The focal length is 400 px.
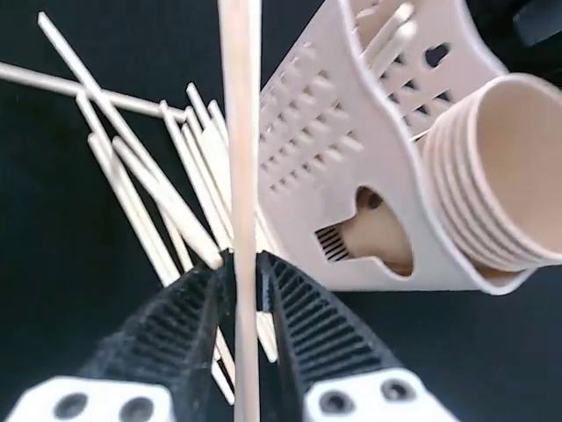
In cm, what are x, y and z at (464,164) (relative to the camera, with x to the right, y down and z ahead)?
(7.5, -1.6, 15.9)

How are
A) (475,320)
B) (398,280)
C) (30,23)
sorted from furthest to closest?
(475,320), (30,23), (398,280)

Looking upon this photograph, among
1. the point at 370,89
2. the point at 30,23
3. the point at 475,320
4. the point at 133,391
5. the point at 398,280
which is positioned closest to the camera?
the point at 133,391

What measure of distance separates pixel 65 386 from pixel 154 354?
1.8 centimetres

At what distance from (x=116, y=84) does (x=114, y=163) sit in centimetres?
5.7

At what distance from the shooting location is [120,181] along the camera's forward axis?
0.256 m

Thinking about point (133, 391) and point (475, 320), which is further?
point (475, 320)

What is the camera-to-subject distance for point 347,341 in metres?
0.092

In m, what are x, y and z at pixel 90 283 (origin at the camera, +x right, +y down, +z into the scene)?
(-0.112, 0.047, 0.241)

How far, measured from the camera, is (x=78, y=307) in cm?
23.5

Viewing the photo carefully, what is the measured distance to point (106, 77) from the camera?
26.9cm

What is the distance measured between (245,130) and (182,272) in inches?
7.08

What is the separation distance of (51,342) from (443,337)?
0.948 ft

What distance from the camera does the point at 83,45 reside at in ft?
0.879

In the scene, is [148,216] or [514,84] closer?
[514,84]

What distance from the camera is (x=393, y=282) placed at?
0.208 m

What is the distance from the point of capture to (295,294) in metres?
0.109

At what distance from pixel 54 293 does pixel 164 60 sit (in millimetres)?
172

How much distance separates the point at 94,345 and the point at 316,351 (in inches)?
7.57

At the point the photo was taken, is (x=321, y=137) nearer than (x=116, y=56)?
Yes

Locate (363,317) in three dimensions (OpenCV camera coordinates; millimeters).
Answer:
(67, 87, 308)

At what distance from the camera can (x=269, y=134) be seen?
0.837 ft

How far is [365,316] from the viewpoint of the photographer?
30.8 cm
